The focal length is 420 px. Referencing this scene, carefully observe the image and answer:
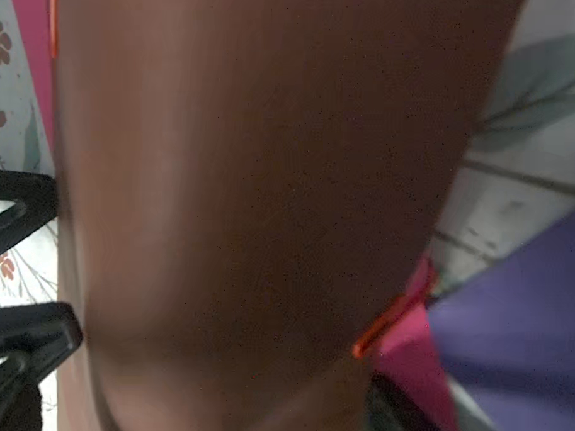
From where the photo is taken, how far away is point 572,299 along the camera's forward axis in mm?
86

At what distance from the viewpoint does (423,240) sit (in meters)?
0.094

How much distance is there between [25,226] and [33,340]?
55mm

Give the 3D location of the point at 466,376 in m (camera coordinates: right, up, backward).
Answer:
(0.034, -0.029, -0.099)

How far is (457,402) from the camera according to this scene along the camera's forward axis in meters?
0.101

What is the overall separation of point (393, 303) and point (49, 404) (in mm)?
174

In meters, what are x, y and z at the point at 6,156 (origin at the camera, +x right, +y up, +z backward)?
(-0.118, 0.022, -0.158)

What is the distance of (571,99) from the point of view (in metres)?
0.077

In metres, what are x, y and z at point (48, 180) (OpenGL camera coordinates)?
(-0.089, 0.012, -0.143)

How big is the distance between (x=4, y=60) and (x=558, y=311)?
0.179 m

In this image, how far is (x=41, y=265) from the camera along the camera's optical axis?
0.167m

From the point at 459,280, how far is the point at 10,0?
16.2cm

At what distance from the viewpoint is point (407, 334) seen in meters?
0.102

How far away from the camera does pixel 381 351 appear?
106 mm

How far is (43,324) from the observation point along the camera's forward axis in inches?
4.07

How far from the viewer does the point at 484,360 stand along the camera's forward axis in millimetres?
96
